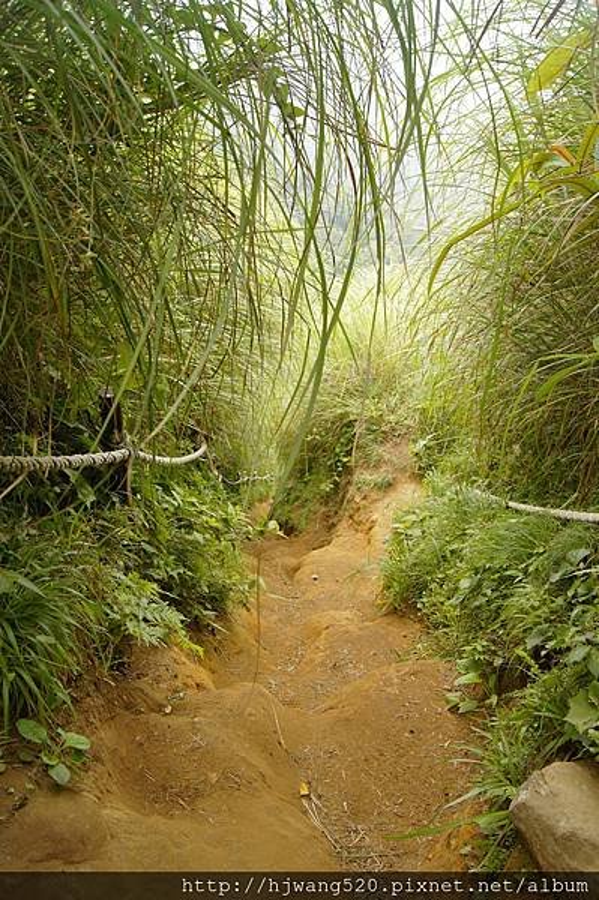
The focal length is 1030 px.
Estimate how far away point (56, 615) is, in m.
3.125
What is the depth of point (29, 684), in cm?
294.3
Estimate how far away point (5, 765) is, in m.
2.802
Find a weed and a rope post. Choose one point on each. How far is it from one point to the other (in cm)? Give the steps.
Weed: pixel (53, 749), depth ≈ 292.8 cm
Rope post: pixel (114, 441), depth ≈ 370.5 cm
Difference across the image ≈ 88.4 cm
Depth difference = 370.5 − 292.8 = 77.7 cm
Straight-line distance = √(difference across the image² + depth difference²) = √(88.4² + 77.7²) = 117.7 cm
